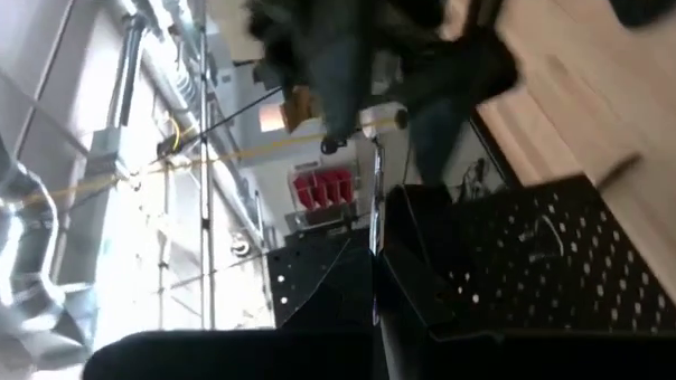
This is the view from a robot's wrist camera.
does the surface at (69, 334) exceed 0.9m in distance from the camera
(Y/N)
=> Y.
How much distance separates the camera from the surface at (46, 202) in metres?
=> 2.36m.
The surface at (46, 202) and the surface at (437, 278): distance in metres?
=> 2.97m.
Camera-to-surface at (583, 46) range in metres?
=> 0.43m.
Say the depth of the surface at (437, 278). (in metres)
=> 0.07m.
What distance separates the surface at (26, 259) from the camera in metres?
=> 2.13m.
